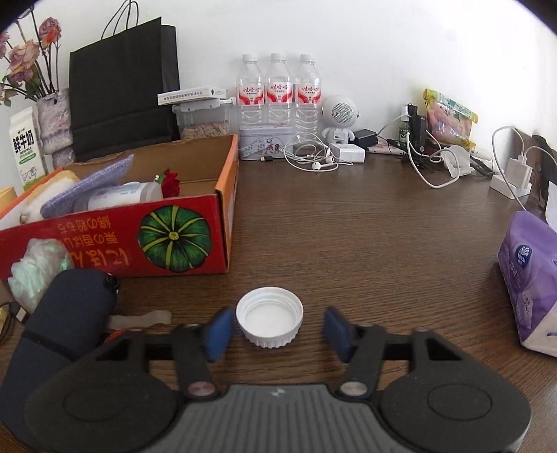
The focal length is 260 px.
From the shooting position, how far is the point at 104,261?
0.19 meters

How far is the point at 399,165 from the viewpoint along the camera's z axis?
0.48 meters

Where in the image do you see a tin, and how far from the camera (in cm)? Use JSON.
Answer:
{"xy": [266, 140], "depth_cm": 46.5}

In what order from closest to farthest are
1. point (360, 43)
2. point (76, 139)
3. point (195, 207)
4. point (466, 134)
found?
1. point (195, 207)
2. point (76, 139)
3. point (360, 43)
4. point (466, 134)

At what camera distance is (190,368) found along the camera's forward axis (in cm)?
6.4

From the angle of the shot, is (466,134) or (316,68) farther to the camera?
(466,134)

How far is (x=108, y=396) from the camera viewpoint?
45mm

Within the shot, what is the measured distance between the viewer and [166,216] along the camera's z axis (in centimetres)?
17.0

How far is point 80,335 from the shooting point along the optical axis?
11.5cm

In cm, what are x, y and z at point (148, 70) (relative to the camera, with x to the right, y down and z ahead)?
(-25.4, -35.3, 36.4)

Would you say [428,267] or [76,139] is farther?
[76,139]

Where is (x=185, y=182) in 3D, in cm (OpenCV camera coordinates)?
(-14.7, -10.9, 38.0)

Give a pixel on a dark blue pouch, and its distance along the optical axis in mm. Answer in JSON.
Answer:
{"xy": [62, 323], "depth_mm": 114}

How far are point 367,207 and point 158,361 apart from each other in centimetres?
28.8

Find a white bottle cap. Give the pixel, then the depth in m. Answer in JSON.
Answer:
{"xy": [269, 315], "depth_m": 0.157}

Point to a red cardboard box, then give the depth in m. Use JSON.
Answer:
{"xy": [104, 239], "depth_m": 0.174}

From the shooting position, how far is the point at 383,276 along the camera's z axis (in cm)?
20.8

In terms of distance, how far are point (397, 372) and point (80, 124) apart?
682 millimetres

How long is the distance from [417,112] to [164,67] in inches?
24.70

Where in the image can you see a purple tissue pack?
(533,278)

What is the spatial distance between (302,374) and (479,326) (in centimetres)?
14.8

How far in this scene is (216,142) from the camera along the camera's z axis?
1.150 feet
